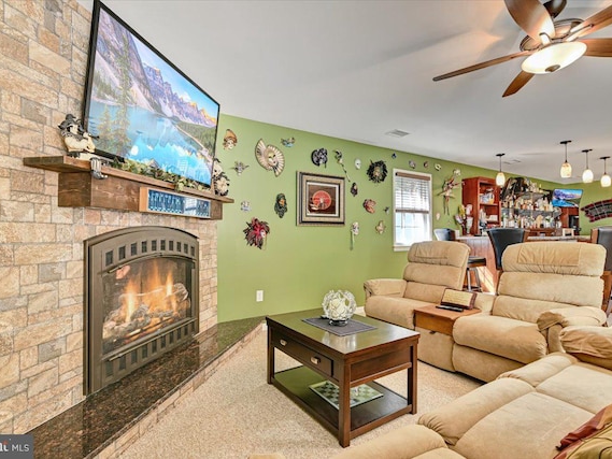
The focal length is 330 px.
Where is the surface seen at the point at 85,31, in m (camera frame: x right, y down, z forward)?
(-1.36, -1.22, 2.03)

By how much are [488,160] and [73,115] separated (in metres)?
6.52

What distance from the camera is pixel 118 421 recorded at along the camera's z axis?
176cm

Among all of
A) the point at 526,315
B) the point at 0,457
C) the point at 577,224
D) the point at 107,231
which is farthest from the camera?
the point at 577,224

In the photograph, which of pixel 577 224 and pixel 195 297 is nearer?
pixel 195 297

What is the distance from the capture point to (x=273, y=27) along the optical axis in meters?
2.22

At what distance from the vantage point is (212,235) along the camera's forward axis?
139 inches

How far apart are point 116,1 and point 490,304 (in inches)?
143

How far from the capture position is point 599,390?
4.82ft

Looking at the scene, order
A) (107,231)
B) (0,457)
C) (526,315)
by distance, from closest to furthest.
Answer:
1. (0,457)
2. (107,231)
3. (526,315)

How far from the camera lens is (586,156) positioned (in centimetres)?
600

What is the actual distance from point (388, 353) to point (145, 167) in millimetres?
2076

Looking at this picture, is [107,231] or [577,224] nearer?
[107,231]

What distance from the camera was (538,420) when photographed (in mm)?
1233

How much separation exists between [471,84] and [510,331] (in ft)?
7.16

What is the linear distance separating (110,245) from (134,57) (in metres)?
1.28

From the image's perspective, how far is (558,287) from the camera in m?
2.72

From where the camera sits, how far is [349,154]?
4927mm

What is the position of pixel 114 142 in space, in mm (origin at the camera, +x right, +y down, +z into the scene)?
(-1236, -562, 2128)

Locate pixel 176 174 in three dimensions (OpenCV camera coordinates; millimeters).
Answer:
(-1072, -455, 2741)

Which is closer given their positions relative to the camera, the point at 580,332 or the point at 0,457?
the point at 0,457

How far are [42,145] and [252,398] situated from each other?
2.05 m

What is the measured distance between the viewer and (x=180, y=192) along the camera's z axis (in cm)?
267
